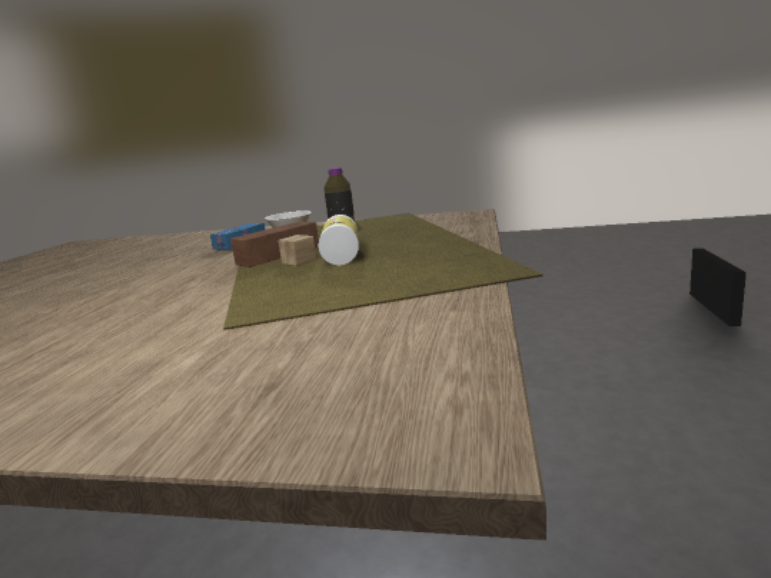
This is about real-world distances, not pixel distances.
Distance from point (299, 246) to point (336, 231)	7.2 cm
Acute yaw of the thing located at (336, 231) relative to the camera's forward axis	2°
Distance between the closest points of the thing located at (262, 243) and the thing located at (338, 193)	18.4 cm
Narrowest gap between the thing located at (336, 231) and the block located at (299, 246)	1.1 cm
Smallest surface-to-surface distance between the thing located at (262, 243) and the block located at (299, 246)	3.4 cm
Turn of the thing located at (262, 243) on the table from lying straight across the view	48°
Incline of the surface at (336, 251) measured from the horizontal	90°
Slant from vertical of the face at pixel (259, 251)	0°
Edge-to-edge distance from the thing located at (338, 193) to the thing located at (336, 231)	19.9 cm
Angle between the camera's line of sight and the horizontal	17°
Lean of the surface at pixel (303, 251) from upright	0°
